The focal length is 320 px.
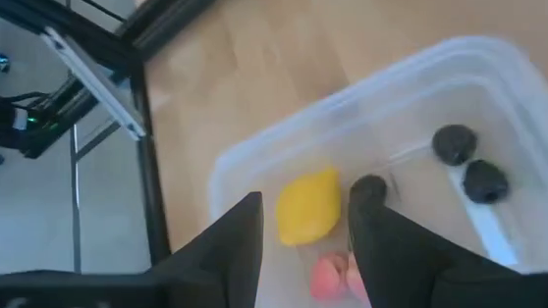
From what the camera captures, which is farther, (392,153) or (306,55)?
(306,55)

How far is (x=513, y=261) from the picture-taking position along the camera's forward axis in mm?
186

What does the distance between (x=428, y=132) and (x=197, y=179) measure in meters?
0.23

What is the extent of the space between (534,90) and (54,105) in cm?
59.0

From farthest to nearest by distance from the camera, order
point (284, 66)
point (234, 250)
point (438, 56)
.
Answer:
point (284, 66)
point (438, 56)
point (234, 250)

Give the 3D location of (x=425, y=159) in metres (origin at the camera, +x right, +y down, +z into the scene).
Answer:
(0.109, 0.004, 0.226)

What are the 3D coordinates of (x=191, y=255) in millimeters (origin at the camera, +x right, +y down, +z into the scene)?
(-16, 20, 63)

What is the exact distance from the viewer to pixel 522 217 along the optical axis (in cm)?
18.9

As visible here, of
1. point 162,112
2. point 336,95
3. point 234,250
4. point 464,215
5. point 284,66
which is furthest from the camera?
point 162,112

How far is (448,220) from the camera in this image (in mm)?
210

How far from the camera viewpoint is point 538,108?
197 mm

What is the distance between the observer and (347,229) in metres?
0.24

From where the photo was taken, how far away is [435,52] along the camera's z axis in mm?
239

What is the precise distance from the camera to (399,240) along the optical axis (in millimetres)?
71

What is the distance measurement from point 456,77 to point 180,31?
332mm

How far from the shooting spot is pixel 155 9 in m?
0.41

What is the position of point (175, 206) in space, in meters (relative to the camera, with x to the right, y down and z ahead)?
(-0.109, 0.058, 0.352)

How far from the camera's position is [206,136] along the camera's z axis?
13.77 inches

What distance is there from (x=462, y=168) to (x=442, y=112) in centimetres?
4.3

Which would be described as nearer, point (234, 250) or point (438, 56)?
point (234, 250)

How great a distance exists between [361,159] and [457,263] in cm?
19.5

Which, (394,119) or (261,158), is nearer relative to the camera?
(394,119)

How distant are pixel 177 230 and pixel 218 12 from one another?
0.26 m
